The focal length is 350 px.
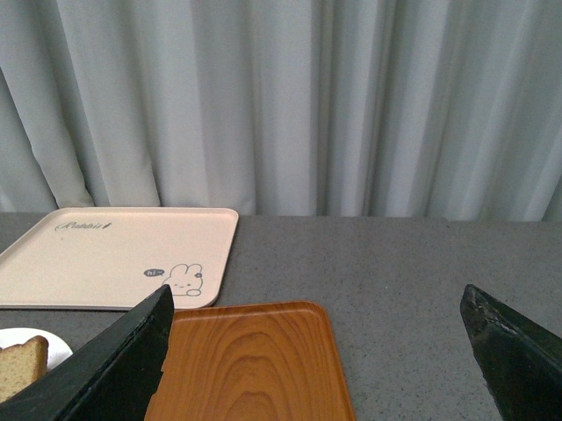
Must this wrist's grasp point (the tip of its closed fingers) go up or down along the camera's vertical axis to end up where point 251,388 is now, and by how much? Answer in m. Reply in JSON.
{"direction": "down", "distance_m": 0.166}

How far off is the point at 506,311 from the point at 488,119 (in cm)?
62.6

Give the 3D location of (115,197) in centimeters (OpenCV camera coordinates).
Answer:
(-32.6, -3.3, 68.3)

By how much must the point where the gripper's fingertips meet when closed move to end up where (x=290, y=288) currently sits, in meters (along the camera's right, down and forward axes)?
(0.005, 0.086, 0.418)

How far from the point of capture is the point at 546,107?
594mm

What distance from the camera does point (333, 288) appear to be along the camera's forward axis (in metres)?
0.515

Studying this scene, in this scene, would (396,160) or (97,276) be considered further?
(396,160)

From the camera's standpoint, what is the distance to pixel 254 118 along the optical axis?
0.625 m

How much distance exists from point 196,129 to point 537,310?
58.7 cm

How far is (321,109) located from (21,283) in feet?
1.833

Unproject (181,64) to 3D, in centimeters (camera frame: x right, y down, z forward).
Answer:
(-15.9, -23.9, 55.2)

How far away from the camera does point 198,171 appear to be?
656mm

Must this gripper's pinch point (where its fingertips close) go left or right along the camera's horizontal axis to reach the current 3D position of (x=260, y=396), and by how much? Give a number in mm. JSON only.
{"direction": "left", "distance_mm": 30}

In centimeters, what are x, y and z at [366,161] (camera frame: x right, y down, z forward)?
(15.8, -9.9, 65.1)

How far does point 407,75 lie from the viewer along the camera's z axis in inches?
23.10

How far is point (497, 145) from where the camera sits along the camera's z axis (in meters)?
0.620

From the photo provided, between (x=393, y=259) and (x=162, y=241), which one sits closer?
(x=393, y=259)

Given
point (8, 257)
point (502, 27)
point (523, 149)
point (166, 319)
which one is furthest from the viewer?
point (523, 149)

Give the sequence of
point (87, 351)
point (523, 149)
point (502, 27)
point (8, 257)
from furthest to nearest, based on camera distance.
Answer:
point (523, 149) > point (8, 257) > point (502, 27) > point (87, 351)

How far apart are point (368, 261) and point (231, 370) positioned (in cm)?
28.3

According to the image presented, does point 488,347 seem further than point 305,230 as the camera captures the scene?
No

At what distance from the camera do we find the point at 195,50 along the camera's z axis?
1.759 feet

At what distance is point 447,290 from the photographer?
0.508 metres

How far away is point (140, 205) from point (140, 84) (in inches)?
9.18

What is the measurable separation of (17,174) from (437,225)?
0.811 metres

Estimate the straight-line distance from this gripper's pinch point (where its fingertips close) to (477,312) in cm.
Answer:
4.5

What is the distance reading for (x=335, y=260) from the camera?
578mm
